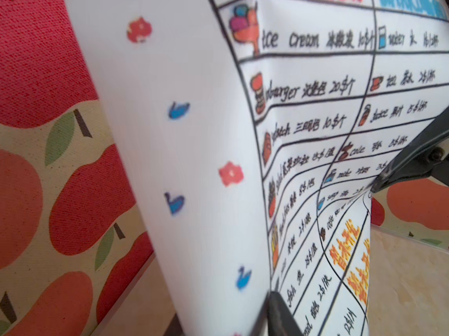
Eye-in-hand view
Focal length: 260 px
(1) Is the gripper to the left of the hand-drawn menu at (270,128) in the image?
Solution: yes
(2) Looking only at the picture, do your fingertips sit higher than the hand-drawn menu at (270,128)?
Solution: no
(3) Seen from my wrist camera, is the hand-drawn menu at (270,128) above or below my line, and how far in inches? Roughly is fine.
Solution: 2 inches up
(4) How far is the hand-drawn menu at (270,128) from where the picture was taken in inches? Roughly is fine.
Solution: 3 inches
